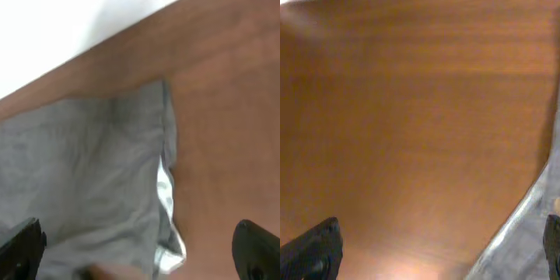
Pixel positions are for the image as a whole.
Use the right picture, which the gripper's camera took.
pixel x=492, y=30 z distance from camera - 0.354 m
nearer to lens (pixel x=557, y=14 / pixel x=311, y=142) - Pixel x=557, y=14
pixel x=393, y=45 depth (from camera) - 0.423 m
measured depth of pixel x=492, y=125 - 0.339 m
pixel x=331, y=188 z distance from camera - 0.444 m
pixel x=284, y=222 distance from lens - 0.482 m
